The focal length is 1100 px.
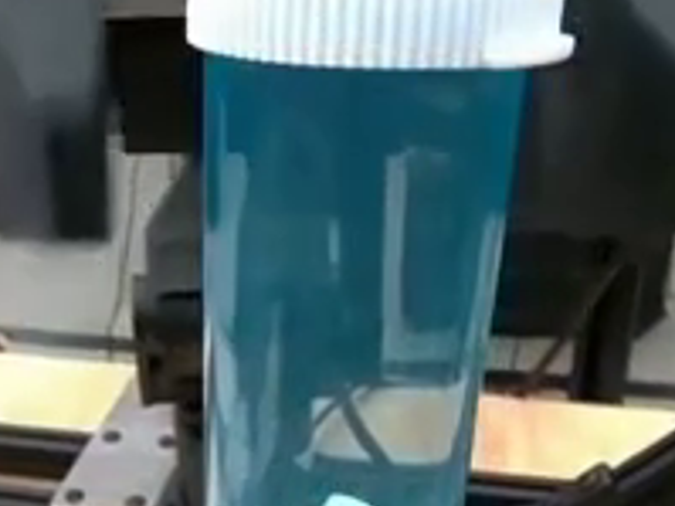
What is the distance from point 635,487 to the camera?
45.1cm

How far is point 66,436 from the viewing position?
1.857 feet

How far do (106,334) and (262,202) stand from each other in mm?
2593

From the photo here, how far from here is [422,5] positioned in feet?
0.25

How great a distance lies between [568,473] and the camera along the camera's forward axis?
1.847 feet

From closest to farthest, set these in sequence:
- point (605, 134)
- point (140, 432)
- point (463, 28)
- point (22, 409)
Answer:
point (463, 28)
point (605, 134)
point (140, 432)
point (22, 409)

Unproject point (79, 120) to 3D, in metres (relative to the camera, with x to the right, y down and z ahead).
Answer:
(-0.023, -0.012, 0.098)

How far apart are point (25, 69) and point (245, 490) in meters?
0.04

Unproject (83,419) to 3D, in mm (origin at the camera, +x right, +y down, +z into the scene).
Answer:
(-144, 93, 602)

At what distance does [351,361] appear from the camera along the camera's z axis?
0.09m

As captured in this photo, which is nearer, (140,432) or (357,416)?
(357,416)

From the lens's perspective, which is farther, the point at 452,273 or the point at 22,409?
the point at 22,409

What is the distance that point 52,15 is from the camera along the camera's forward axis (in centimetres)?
10.7

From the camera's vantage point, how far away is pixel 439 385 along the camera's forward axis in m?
0.09

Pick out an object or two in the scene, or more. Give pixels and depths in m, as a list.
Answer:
- blue translucent white-capped pill bottle [334, 354]: 0.087 m

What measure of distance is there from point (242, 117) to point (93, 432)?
0.53 metres

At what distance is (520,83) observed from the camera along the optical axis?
84mm
